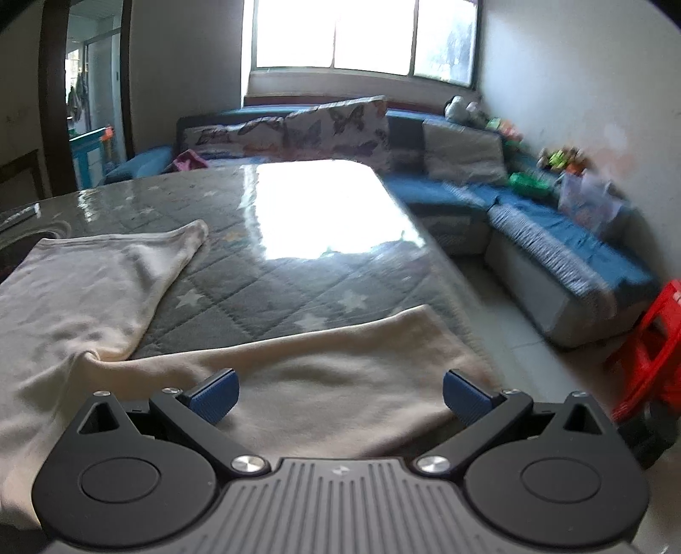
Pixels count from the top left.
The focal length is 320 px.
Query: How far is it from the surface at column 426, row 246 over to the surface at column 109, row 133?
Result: I'd say 3997 mm.
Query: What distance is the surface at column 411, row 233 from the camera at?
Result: Somewhere near 344 mm.
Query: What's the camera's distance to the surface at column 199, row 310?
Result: I'd say 221 mm.
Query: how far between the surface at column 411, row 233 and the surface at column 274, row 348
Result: Roughly 223 mm.
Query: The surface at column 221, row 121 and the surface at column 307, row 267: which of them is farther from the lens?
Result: Looks like the surface at column 221, row 121.
